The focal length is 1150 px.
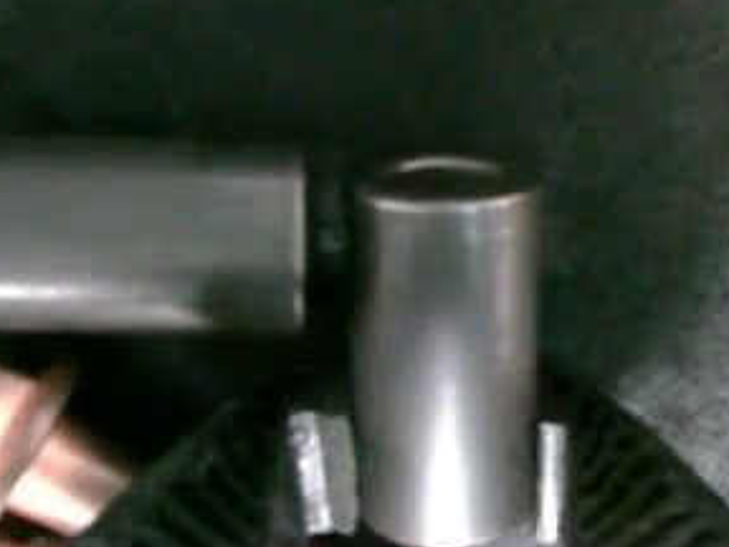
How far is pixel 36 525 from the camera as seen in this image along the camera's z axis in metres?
0.14

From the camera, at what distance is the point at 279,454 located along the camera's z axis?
0.369ft

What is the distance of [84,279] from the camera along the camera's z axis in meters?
0.12

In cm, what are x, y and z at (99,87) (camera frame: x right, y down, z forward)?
(-2.8, -2.0, 12.5)

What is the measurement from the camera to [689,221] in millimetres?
131

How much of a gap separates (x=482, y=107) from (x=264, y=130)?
0.079ft

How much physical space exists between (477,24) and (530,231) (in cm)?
2.6

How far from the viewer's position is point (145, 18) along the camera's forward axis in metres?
0.12

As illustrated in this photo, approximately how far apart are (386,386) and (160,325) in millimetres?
26

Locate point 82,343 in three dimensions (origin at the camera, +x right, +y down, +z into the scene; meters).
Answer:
(-0.032, 0.008, 0.135)

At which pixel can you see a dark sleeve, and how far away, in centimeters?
(444, 335), 11.1 centimeters

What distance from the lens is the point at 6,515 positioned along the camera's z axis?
13.5cm

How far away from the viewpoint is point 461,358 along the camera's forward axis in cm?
11.1

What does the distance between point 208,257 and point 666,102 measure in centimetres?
5.3

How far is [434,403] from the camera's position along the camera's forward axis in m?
0.11
